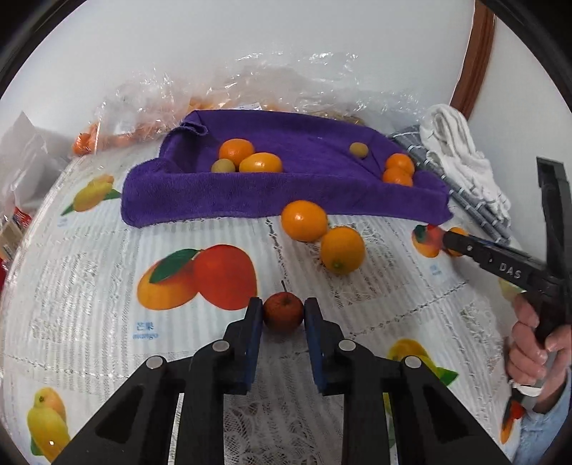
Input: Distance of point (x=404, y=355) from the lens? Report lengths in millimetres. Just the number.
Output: 120
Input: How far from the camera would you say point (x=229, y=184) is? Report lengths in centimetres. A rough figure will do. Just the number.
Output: 16
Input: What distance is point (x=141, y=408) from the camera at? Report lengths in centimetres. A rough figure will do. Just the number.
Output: 4
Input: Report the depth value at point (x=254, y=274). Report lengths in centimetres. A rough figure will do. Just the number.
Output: 15
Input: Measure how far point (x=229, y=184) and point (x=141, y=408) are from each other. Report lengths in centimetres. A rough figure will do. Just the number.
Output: 15
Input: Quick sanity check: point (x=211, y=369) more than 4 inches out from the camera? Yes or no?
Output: no
